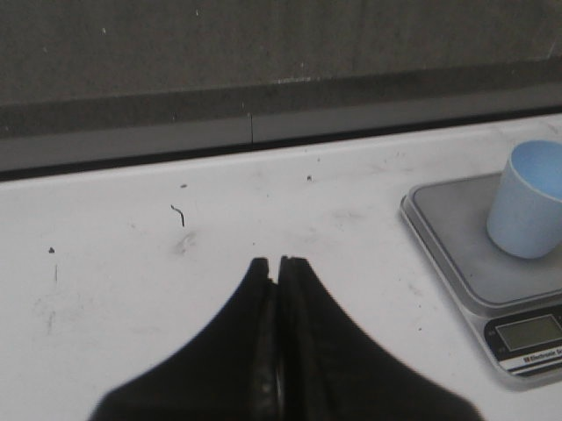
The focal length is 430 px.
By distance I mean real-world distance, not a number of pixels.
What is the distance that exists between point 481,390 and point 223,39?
41.7 centimetres

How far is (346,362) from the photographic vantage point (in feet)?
0.230

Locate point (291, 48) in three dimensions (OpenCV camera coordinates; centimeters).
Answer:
(1.1, -16.6, 50.2)

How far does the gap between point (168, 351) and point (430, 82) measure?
413 mm

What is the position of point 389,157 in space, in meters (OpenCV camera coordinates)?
(0.134, -0.042, 0.537)

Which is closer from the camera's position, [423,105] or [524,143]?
[524,143]

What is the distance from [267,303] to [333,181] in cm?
41.2

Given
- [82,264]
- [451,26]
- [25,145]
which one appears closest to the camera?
[82,264]

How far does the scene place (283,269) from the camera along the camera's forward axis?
11.8 centimetres

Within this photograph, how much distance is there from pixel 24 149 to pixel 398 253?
1.355 feet

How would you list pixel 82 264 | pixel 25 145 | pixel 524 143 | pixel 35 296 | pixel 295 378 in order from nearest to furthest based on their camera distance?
pixel 295 378
pixel 524 143
pixel 35 296
pixel 82 264
pixel 25 145

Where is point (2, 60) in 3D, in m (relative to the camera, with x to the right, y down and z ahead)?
(-0.289, -0.135, 0.448)

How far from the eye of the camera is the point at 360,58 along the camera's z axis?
1.705ft

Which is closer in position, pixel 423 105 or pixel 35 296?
pixel 35 296

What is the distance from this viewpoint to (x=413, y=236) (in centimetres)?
44.7

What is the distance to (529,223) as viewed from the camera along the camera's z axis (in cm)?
34.9

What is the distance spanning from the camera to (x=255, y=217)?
1.510ft

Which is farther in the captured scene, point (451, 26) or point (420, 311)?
point (451, 26)

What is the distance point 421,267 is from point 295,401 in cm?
36.8

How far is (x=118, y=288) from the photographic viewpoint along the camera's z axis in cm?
39.4

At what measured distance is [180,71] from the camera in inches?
18.87

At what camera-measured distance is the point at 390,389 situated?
0.204ft

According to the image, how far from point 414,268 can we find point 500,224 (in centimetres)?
8.8
